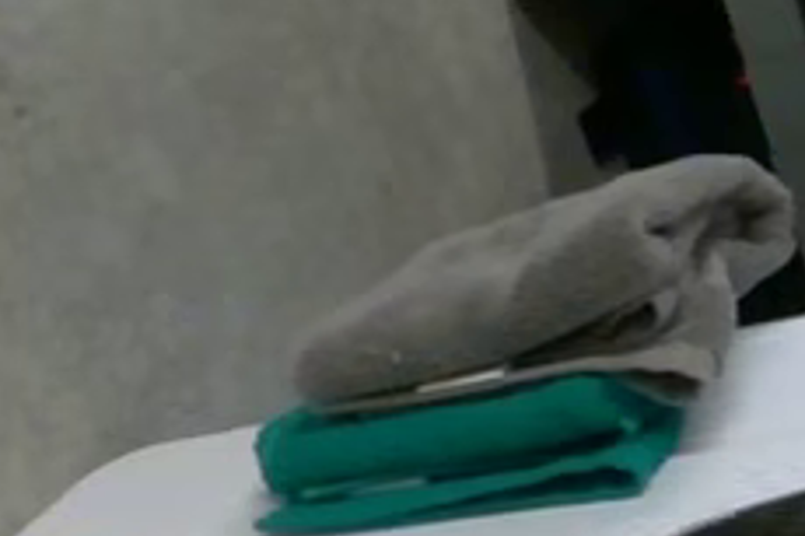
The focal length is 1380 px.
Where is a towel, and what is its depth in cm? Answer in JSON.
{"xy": [572, 439], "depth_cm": 59.9}
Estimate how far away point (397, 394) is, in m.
0.666
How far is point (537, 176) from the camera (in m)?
1.680
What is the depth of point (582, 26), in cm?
191.4
